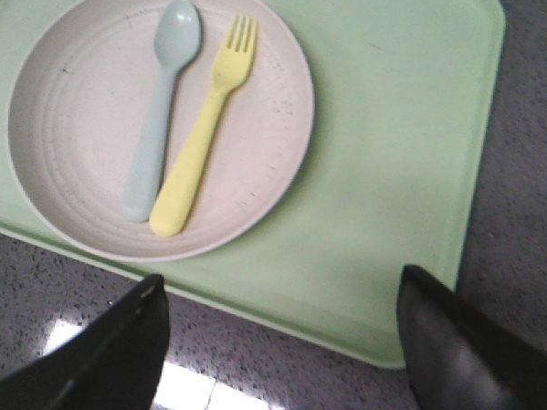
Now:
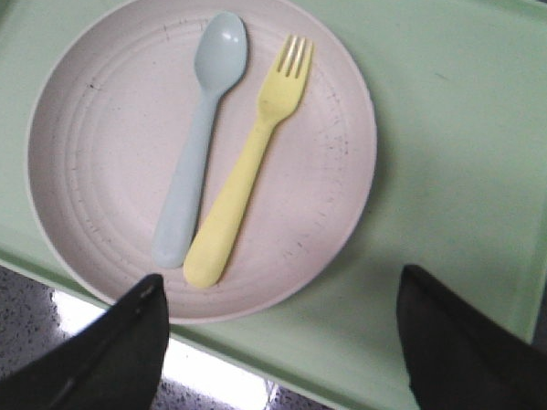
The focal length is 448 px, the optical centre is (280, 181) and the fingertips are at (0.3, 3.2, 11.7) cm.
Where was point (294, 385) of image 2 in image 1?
[250, 314]
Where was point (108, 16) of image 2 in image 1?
[75, 7]
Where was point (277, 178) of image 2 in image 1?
[231, 139]
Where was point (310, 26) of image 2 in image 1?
[254, 6]
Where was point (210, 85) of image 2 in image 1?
[168, 62]
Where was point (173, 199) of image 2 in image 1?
[138, 162]
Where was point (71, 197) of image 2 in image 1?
[49, 166]
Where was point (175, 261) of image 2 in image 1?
[142, 215]
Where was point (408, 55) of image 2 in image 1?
[343, 28]
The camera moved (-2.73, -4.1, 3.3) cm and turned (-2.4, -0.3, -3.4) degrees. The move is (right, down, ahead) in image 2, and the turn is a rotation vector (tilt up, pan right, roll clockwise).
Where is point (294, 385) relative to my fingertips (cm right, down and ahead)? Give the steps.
Same point in image 1: (250, 314)
Lens distortion: small
Without the rotation = (250, 314) rotated by (2.4, 0.3, 3.4) degrees = (245, 292)
Parallax in y = 292 - 385 = -93 px
Pixels from centre = 292 - 181 = 111 px
Depth = (focal length * move down - pixels from centre * move ahead) / parallax = (448 * (-4.1) - 111 * 3.3) / (-93) = (-1836.8 - 366.3) / (-93) = -2203.1 / (-93) = 23.7 cm
Right of the camera = (x - centre x) * depth / focal length = (294 - 280) * 23.7 / 448 = 0.7 cm
Down from the camera = (y - centre y) * depth / focal length = (385 - 181) * 23.7 / 448 = 10.8 cm
Offset = (right, down, depth) - fingertips = (0.7, 10.8, 23.7) - (0.3, 3.2, 11.7) = (0.4, 7.6, 12.0) cm
Between the fingers? no
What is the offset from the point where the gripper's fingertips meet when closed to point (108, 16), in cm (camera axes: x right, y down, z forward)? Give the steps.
Same point in image 1: (75, 7)
Lens distortion: small
Without the rotation = (75, 7) rotated by (2.4, 0.3, 3.4) degrees = (86, -27)
Parallax in y = -27 - 16 = -43 px
Pixels from centre = -27 - 181 = -208 px
Depth = (focal length * move down - pixels from centre * move ahead) / parallax = (448 * (-4.1) - (-208) * 3.3) / (-43) = (-1836.8 - (-686.4)) / (-43) = -1150.4 / (-43) = 26.8 cm
Right of the camera: about -10.1 cm
Down from the camera: about -9.7 cm
Offset = (right, down, depth) - fingertips = (-10.1, -9.7, 26.8) - (0.3, 3.2, 11.7) = (-10.4, -12.9, 15.1) cm
Between the fingers? no
